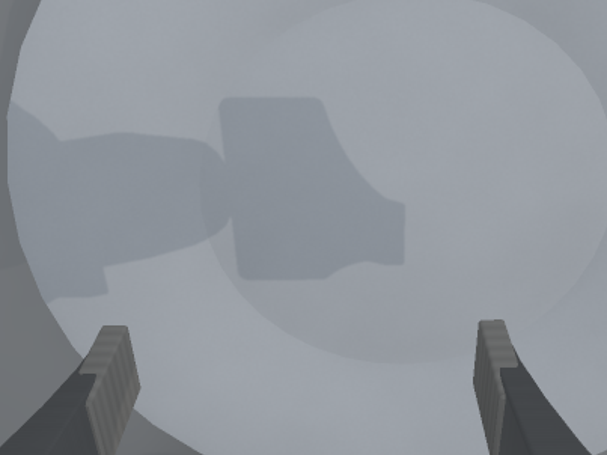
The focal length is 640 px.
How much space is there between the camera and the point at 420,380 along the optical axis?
0.587 ft

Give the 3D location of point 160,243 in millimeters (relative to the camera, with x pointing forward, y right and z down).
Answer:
(159, -34, 4)

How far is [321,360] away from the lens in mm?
179

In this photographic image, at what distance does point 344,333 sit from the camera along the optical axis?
17.5 centimetres

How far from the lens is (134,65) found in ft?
0.440

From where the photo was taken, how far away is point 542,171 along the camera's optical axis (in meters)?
0.147

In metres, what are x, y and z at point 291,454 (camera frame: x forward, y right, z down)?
(0.184, -0.003, 0.062)

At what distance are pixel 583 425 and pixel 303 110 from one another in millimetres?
113

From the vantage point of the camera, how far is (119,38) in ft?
0.427

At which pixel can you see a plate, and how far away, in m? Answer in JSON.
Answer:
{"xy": [413, 136], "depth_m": 0.145}

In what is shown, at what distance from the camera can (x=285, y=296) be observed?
0.558 feet

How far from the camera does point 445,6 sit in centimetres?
13.0
